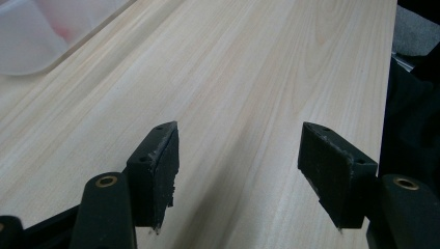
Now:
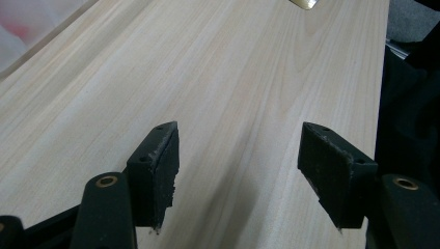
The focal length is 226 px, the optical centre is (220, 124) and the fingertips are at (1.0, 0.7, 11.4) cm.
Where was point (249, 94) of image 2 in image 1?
[264, 97]
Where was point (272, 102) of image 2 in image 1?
[284, 104]
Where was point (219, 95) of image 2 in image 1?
[237, 96]
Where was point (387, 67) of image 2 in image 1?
[394, 79]
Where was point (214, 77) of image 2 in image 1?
[232, 79]
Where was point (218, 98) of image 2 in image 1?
[235, 98]
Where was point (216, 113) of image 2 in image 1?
[233, 112]
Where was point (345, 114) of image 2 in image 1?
[352, 119]
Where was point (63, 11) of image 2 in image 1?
[99, 17]
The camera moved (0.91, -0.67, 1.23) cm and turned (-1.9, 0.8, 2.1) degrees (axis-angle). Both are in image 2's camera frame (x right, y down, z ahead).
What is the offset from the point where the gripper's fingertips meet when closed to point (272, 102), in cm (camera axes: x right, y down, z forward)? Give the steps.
Same point in image 1: (284, 104)
Lens distortion: small
Corrected for the turn = (284, 104) rotated by (1.9, -0.8, -2.1) degrees = (280, 94)
Disparity in x = 280 - 272 = 8 px, too small to triangulate
Depth by eye ~ 15.5 cm
Right of the camera = (x - centre x) * depth / focal length = (272 - 220) * 15.5 / 226 = 3.6 cm
Down from the camera = (y - centre y) * depth / focal length = (102 - 124) * 15.5 / 226 = -1.5 cm
From the fingertips = (right, down, depth) - fingertips = (3.6, -1.5, 15.5) - (1.0, 0.7, 11.4) = (2.6, -2.2, 4.1) cm
Between the fingers? no
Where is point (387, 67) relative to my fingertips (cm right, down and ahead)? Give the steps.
Same point in image 1: (394, 79)
Lens distortion: small
Corrected for the turn = (394, 79) rotated by (1.9, -0.8, -2.1) degrees = (388, 65)
Disparity in y = 65 - 67 = -2 px, too small to triangulate
Depth by eye ~ 27.6 cm
Right of the camera ~ 20.7 cm
Down from the camera ~ -7.0 cm
From the fingertips = (right, down, depth) - fingertips = (20.7, -7.0, 27.6) - (1.0, 0.7, 11.4) = (19.7, -7.7, 16.2) cm
Between the fingers? no
